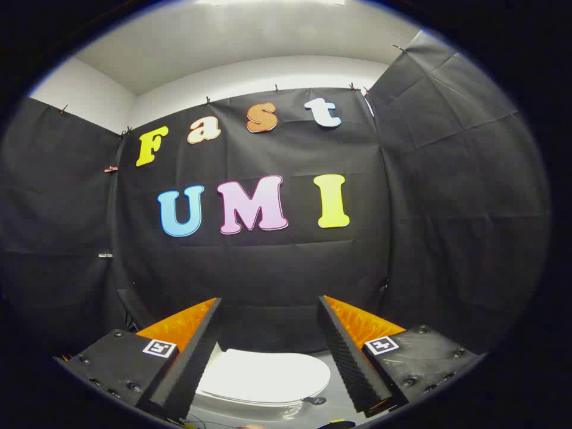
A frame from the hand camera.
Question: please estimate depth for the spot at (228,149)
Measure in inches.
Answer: 41.2 in.

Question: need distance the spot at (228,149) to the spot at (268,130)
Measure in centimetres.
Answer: 27.0 cm.

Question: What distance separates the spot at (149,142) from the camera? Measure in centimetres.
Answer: 109.2 cm.

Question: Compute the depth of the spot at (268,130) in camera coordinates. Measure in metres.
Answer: 1.061 m.

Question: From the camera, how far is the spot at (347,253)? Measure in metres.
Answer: 0.918 m.

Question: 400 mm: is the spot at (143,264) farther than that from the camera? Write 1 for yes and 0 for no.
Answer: 1

